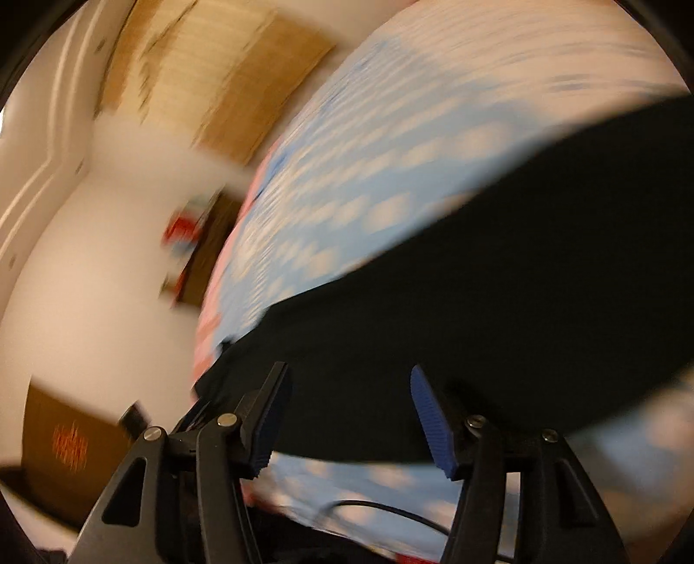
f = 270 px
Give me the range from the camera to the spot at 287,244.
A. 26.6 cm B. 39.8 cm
B. 39.8 cm

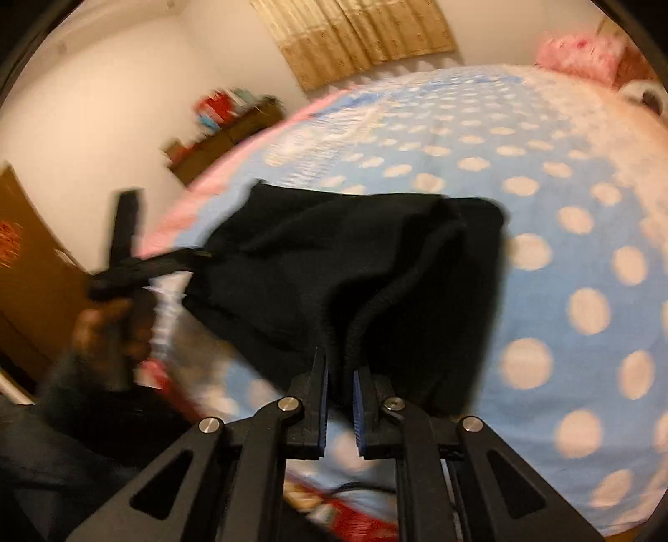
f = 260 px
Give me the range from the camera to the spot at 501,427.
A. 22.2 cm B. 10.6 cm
B. 10.6 cm

